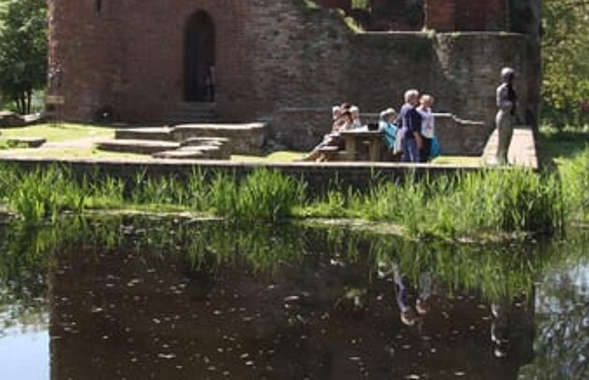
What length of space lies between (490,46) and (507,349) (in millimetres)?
14005

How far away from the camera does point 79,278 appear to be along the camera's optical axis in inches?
394

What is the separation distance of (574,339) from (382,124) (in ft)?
26.9

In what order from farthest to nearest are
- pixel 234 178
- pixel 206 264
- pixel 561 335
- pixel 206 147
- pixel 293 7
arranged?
pixel 293 7
pixel 206 147
pixel 234 178
pixel 206 264
pixel 561 335

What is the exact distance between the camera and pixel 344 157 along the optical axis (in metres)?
16.4

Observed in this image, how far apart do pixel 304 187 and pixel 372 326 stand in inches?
208

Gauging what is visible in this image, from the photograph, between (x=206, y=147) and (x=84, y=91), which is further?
(x=84, y=91)

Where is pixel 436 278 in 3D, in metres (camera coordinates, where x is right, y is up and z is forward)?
(1.37, -0.84, 10.13)

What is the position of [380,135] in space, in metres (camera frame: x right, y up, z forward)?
(1.32, 0.84, 15.94)

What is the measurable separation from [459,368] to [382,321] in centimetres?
131

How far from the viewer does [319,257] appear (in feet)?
36.2

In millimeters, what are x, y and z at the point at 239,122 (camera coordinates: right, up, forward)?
(-1266, 1552, 23994)

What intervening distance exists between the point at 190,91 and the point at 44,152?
9.00 meters

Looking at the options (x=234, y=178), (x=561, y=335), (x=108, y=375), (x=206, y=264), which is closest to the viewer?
(x=108, y=375)

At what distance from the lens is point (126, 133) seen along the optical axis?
2059 centimetres

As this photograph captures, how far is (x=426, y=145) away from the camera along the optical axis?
15.2 m

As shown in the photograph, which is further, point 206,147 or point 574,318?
point 206,147

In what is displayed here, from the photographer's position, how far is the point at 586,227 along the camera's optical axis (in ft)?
44.0

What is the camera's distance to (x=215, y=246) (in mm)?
11593

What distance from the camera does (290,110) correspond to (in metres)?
21.2

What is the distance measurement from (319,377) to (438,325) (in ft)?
5.42

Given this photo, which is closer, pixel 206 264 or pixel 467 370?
pixel 467 370

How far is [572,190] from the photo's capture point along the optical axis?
45.3 ft
